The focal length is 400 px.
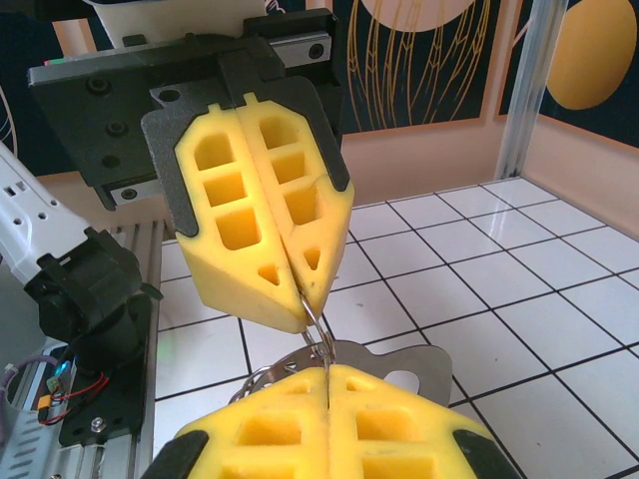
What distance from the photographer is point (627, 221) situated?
65.3 cm

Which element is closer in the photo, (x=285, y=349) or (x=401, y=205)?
(x=285, y=349)

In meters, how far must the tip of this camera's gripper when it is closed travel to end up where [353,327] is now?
0.39

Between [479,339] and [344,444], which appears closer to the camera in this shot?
[344,444]

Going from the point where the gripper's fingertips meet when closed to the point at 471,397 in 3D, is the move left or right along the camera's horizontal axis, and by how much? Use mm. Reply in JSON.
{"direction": "right", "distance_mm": 149}

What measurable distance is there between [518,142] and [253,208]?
86.4cm

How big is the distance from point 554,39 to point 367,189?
431 mm

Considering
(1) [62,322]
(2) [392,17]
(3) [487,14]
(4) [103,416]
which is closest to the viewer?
(1) [62,322]

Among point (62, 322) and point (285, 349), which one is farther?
point (285, 349)

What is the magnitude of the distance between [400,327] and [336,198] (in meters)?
0.38

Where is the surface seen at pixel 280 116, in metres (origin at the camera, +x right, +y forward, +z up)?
(-0.012, 0.117, 0.038)

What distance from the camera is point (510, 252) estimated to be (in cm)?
58.5

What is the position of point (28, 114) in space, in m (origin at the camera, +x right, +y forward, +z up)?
(-0.427, 0.573, 0.190)

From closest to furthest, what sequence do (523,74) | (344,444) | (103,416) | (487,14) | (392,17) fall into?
1. (344,444)
2. (103,416)
3. (392,17)
4. (487,14)
5. (523,74)

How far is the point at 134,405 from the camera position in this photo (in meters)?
0.38

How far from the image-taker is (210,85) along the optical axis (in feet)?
0.41

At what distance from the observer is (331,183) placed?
0.11m

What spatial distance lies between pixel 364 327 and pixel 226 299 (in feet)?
1.24

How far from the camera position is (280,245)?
10.5cm

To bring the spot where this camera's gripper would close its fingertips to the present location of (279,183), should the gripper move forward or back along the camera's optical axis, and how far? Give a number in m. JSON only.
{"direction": "forward", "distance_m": 0.025}

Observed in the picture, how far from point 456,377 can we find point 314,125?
36.8 centimetres

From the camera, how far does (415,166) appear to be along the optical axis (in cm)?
79.7

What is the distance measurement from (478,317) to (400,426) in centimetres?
44.8

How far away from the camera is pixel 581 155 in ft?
2.33

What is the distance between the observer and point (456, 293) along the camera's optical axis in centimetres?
51.5

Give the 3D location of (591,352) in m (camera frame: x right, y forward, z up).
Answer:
(0.298, 0.427, -0.119)

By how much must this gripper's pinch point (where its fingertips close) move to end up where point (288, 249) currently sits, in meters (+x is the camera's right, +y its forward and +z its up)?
(-0.010, 0.013, 0.033)
